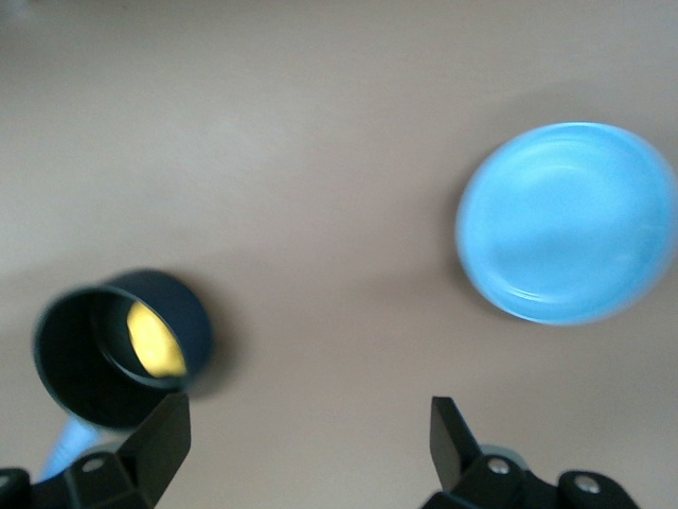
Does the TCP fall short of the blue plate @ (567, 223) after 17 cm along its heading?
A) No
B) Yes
B
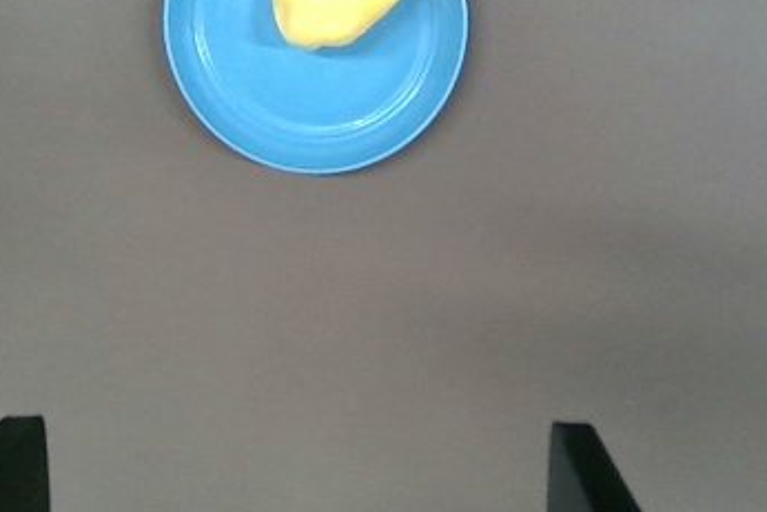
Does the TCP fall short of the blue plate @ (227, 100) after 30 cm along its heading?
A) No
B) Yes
B
